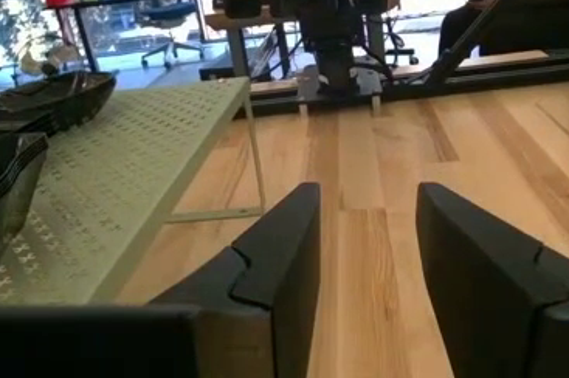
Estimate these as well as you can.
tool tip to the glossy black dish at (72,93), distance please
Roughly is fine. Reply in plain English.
I estimate 32 centimeters.
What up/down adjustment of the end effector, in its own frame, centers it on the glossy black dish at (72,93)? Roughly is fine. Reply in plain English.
Go 5 centimeters down.
